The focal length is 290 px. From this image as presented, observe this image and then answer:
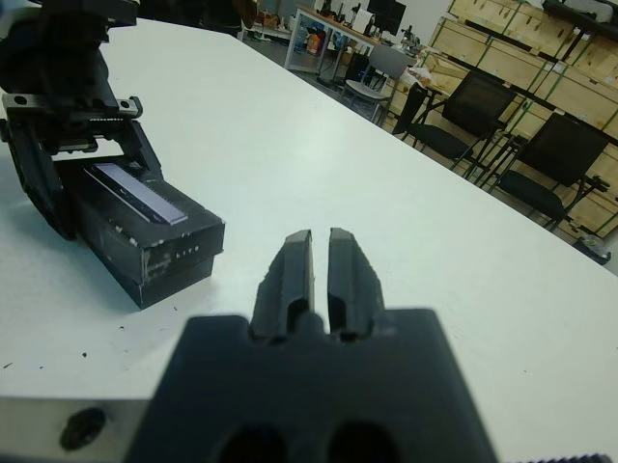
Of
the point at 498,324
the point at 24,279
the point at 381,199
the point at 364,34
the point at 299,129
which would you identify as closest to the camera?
the point at 24,279

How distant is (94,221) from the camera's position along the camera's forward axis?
0.551 feet

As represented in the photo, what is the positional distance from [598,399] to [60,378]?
395 mm

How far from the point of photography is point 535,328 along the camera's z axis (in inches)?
11.45

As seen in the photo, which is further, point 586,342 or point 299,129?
point 299,129

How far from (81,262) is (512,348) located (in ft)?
1.128

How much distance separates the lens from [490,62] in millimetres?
2373

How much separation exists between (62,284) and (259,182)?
0.639 ft

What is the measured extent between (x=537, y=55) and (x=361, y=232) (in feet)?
9.328

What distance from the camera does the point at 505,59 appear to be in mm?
2290

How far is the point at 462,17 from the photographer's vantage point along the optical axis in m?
2.435

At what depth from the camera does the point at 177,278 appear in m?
0.178

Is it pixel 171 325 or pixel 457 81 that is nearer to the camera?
pixel 171 325

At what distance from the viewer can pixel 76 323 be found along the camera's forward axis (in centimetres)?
15.4

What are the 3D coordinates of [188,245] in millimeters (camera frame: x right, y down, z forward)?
(-77, -1, 170)

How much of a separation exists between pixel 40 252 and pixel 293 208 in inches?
7.79

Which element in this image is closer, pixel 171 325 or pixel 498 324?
pixel 171 325

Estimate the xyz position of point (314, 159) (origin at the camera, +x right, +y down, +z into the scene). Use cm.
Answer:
(-0.6, -12.4, 40.5)

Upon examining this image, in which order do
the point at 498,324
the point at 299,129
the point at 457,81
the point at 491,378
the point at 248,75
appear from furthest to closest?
1. the point at 457,81
2. the point at 248,75
3. the point at 299,129
4. the point at 498,324
5. the point at 491,378

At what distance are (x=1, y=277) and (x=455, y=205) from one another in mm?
501

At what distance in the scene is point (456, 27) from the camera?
2493 millimetres

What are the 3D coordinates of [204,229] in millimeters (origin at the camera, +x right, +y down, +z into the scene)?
(-69, -11, 173)

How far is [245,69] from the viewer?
0.612 m
